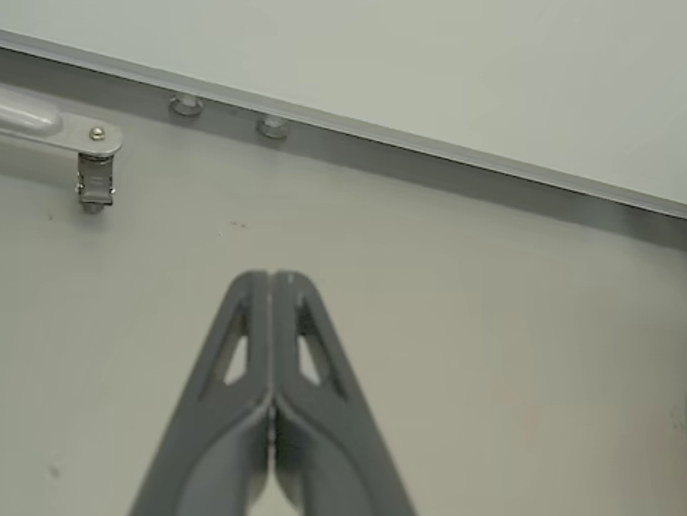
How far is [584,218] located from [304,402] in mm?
889

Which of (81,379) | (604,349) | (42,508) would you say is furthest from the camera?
(604,349)

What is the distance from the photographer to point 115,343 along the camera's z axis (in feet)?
1.888

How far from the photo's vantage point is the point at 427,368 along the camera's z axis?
26.47 inches

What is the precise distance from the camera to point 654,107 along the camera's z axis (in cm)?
76.5

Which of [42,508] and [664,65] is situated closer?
[42,508]

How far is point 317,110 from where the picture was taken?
0.753 metres

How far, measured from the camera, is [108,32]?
67.6cm

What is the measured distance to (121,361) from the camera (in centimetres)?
56.7

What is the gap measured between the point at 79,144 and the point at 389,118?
32.6cm

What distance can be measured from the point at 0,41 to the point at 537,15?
1.726ft

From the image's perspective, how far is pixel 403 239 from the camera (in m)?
0.781

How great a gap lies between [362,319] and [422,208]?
0.197 metres

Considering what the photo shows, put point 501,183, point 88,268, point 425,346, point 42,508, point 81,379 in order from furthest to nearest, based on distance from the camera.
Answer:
point 501,183 > point 425,346 > point 88,268 > point 81,379 > point 42,508

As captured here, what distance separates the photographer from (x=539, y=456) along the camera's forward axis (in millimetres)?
650

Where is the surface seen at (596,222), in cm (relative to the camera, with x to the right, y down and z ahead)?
(31.2, -4.3, 91.9)

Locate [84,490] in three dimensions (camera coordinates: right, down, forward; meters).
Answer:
(-0.186, 0.169, 0.491)

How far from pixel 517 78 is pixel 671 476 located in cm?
40.4

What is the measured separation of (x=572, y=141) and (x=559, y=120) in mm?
34

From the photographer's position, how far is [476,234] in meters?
0.828

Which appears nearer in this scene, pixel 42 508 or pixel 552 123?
pixel 42 508

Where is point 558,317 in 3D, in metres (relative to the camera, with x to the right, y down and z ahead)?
(0.225, 0.064, 0.779)

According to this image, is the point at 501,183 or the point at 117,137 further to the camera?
the point at 501,183
